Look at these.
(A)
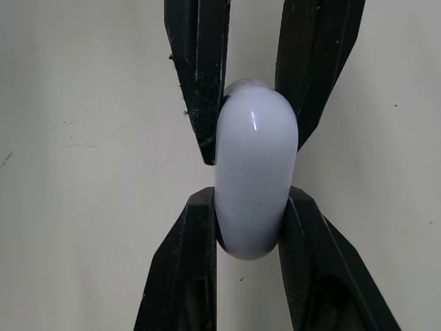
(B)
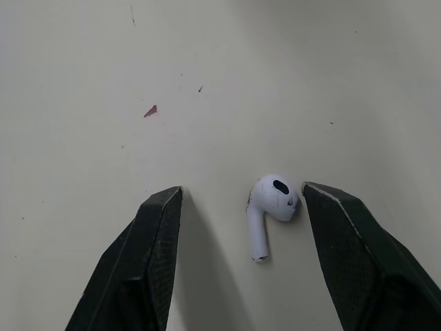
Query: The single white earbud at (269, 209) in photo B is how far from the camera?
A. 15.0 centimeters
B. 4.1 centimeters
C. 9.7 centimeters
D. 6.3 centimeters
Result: C
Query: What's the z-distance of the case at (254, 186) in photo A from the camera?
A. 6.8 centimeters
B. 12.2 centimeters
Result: A
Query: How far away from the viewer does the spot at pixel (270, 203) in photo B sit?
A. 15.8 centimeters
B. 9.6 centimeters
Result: B
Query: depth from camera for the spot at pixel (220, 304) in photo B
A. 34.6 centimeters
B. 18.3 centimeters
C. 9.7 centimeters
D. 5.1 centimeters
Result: C
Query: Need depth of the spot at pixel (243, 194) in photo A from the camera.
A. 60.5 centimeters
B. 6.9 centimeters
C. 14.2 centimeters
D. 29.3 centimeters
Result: B
